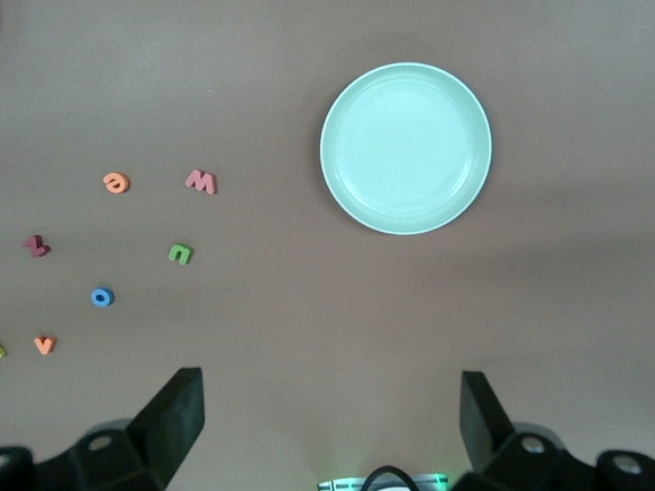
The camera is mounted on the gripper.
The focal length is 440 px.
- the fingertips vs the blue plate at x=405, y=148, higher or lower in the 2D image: Lower
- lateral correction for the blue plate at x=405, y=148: Right: 6.3 cm
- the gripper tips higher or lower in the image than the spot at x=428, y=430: Higher
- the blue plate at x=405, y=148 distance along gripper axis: 37.8 cm
